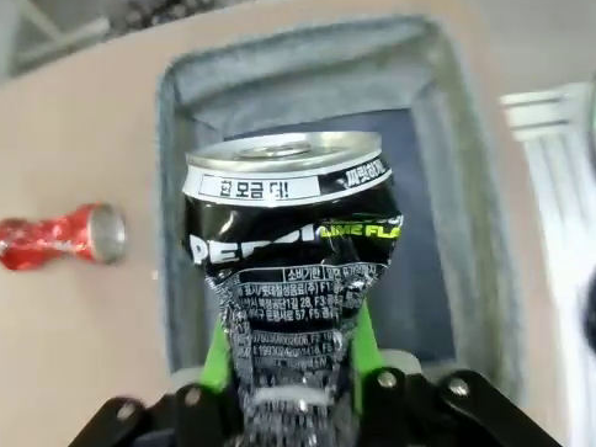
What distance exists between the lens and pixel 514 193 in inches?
13.34

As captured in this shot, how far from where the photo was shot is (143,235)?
0.376 m

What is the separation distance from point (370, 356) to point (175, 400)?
5.4cm

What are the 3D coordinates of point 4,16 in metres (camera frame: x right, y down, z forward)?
(-1.222, -0.872, 1.442)

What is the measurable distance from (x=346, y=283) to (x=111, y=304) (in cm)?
31.7

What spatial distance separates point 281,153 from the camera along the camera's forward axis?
0.353 feet

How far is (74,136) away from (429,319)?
1.231ft

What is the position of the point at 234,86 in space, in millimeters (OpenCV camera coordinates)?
(-50, -110, 346)

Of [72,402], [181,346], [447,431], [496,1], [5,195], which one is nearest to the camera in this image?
[447,431]

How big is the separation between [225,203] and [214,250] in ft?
0.038

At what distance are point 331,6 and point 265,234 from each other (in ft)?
1.201

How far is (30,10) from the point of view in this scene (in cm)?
142.0

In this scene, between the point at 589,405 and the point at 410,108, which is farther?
the point at 589,405

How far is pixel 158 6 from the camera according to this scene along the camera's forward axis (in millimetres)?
1468

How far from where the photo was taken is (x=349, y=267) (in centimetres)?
10.7

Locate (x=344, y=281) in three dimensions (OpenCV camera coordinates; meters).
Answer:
(0.011, 0.014, 0.109)

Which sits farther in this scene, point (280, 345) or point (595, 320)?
point (595, 320)

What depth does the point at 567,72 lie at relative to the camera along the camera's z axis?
1204mm

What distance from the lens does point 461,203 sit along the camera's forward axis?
0.332 m

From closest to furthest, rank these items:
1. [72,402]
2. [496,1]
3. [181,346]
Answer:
[181,346], [72,402], [496,1]

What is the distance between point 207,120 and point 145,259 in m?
0.132

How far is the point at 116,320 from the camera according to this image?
1.191ft

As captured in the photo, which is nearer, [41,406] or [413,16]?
[413,16]
